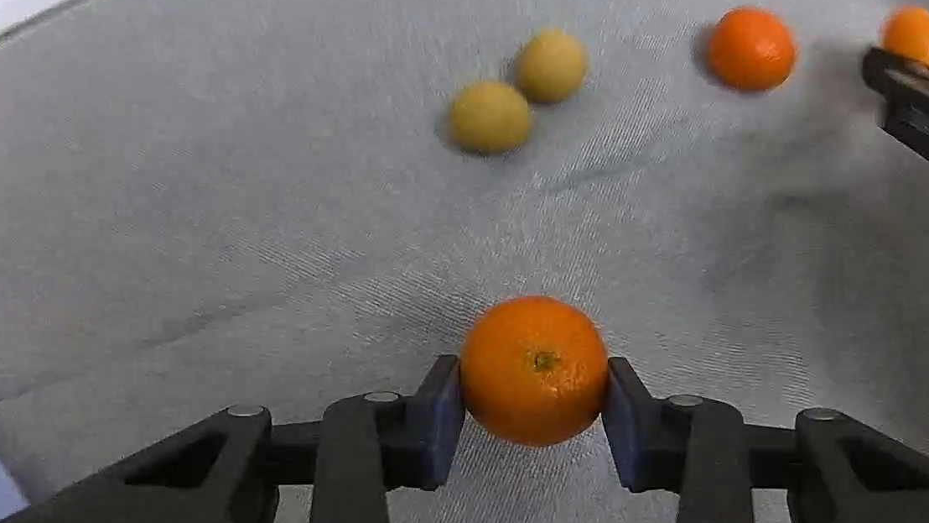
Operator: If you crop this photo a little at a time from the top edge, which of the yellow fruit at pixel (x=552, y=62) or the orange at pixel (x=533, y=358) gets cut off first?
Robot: the yellow fruit
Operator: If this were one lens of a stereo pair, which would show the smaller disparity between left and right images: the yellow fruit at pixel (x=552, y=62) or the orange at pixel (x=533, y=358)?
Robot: the yellow fruit
